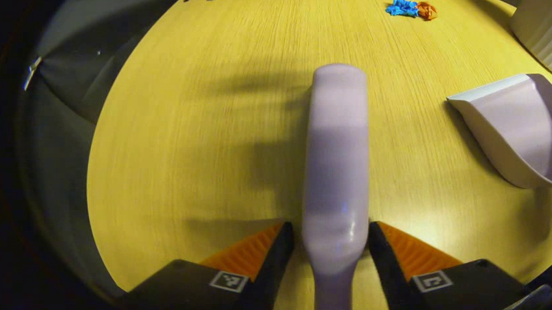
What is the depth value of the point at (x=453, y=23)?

The camera is separated from the point at (x=453, y=23) by 16.6 cm.

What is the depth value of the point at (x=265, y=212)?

The camera is separated from the point at (x=265, y=212) by 16.2 cm.

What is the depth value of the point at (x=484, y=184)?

The camera is separated from the point at (x=484, y=184) by 11.8 cm.

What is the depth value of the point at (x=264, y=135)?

The camera is separated from the point at (x=264, y=135) by 18.1 cm.

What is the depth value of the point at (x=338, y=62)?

The camera is separated from the point at (x=338, y=62) by 18.7 cm.

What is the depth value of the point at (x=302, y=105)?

The camera is separated from the point at (x=302, y=105) by 18.2 cm.

